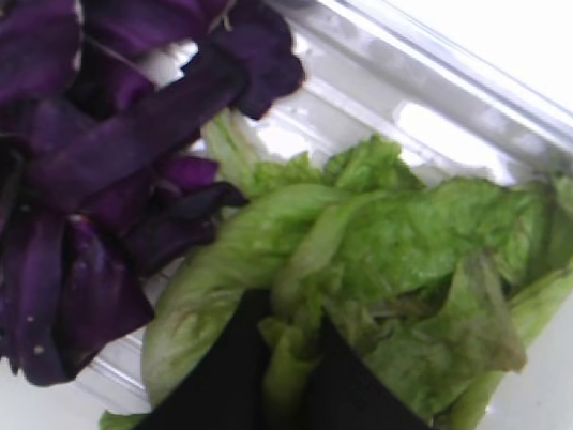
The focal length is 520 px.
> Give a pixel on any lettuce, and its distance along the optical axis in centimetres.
column 387, row 259, 11.4 cm
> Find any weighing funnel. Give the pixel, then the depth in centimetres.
not visible
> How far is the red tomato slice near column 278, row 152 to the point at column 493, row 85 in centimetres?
not in this picture
